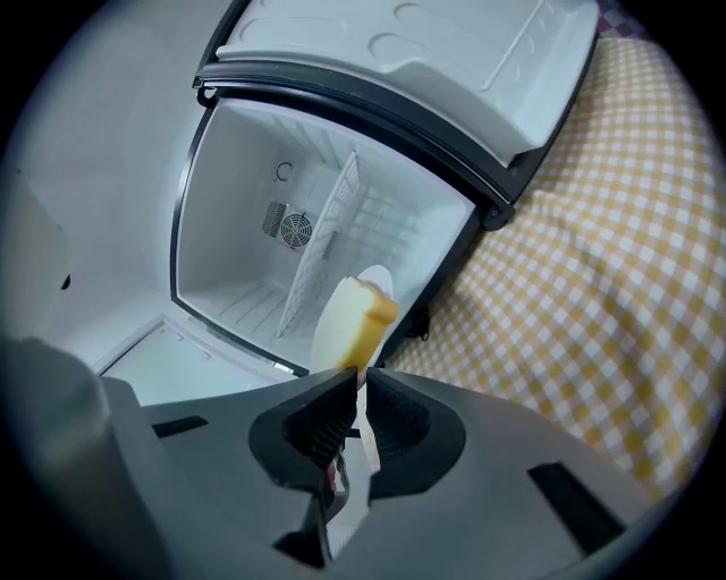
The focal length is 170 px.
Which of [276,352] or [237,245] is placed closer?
[276,352]

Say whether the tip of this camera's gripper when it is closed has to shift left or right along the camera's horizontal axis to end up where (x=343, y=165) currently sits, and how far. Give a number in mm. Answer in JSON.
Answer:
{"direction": "left", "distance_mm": 33}

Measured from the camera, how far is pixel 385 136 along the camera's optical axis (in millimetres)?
163

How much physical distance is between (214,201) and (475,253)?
0.46 meters

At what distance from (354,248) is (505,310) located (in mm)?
349

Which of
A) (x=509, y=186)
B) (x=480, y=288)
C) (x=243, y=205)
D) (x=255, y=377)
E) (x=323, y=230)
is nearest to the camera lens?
(x=509, y=186)

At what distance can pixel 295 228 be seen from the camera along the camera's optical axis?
1.312ft

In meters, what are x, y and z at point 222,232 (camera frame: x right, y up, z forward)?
(-0.309, 0.117, 0.308)

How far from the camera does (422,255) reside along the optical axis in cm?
27.4

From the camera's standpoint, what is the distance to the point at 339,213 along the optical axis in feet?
1.10

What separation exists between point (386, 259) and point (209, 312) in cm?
41.9

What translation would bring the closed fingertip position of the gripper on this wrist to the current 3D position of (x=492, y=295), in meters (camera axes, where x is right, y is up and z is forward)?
(0.159, 0.042, 0.066)

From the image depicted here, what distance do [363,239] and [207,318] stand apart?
0.39 meters

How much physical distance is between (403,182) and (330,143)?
5.06 inches

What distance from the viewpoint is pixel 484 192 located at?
0.17 metres

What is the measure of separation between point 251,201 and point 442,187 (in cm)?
41.9

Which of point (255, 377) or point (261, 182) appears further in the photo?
point (255, 377)

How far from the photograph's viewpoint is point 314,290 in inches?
18.40

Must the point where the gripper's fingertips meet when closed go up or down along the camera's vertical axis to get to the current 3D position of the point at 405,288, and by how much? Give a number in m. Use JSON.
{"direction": "up", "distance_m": 0.049}

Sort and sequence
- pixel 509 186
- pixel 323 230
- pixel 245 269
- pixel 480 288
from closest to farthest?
pixel 509 186 < pixel 480 288 < pixel 323 230 < pixel 245 269

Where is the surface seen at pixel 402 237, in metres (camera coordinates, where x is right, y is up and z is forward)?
(0.097, 0.119, 0.407)

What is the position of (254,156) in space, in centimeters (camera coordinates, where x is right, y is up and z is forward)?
(-22.9, 27.4, 27.6)

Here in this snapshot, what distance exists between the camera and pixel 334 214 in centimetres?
29.1

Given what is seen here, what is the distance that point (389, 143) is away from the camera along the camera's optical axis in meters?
0.17

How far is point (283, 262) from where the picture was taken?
442 mm

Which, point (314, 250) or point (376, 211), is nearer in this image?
point (314, 250)

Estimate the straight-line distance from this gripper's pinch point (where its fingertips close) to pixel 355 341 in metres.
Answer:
0.02
